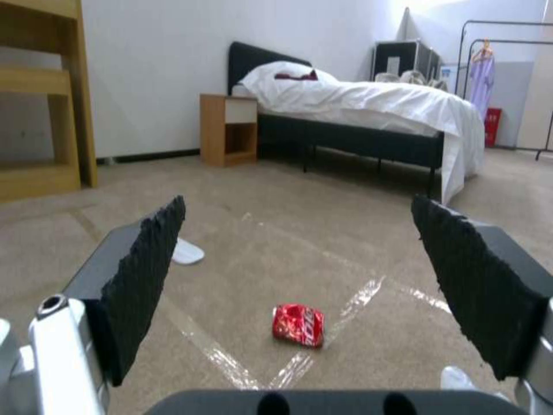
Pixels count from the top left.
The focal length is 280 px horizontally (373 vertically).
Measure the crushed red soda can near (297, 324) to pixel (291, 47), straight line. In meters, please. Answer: approx. 3.288 m
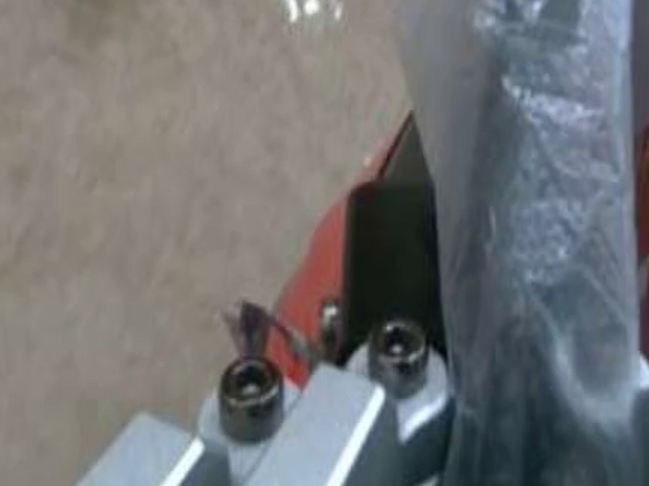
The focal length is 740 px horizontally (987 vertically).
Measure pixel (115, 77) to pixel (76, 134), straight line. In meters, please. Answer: approx. 0.037 m
